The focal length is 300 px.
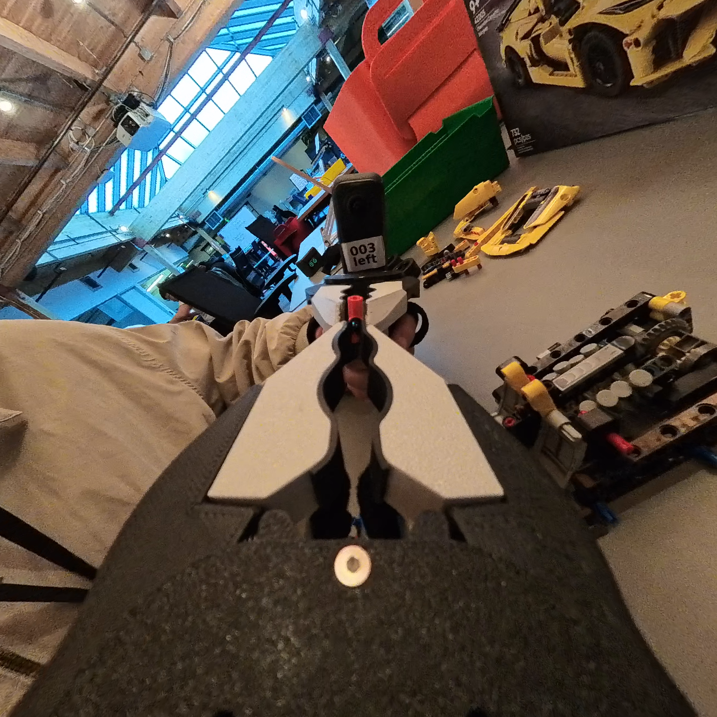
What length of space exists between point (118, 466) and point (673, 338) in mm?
422

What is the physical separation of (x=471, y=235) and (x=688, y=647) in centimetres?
41.1

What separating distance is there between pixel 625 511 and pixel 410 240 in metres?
0.494

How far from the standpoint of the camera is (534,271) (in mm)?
290

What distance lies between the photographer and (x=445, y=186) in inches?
19.64

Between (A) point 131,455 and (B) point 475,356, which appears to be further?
(A) point 131,455

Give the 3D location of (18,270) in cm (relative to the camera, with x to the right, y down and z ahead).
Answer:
(-490.2, -127.5, 434.2)

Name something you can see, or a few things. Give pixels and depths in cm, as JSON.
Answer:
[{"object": "printed box", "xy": [582, 97], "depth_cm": 35.2}, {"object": "green bin", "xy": [446, 182], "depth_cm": 49.6}, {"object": "orange-red carry case", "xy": [407, 77], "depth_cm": 58.8}]

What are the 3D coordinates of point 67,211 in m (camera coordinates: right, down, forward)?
(-4.014, -2.026, 4.148)

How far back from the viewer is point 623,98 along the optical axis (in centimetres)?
32.1

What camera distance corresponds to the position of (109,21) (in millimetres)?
3284

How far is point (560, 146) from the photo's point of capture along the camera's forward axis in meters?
0.418

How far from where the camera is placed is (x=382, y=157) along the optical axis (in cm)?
72.8

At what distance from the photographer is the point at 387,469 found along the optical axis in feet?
0.229

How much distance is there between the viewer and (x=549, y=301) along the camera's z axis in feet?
0.827

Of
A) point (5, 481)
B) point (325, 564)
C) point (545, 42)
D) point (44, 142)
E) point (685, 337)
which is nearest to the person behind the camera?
point (325, 564)

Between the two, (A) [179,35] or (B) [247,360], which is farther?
(A) [179,35]

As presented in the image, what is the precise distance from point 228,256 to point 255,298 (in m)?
3.649
